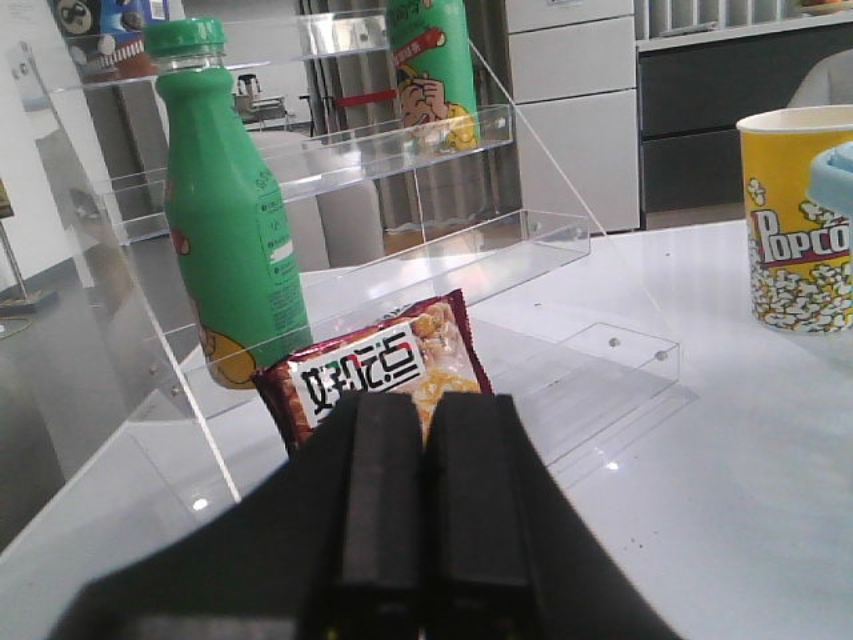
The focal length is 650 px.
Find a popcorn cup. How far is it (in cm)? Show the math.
Position in the image: (801, 279)
Opposite edges: (795, 110), (795, 330)
Size in the image = 330 − 110 = 220 px
Actual size ≈ 19.5 cm
Distance = focal length × actual size / size in the image = 650 × 19.5 / 220 = 57.6 cm
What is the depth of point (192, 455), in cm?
52.7
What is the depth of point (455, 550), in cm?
7.4
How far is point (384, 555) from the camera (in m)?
0.075
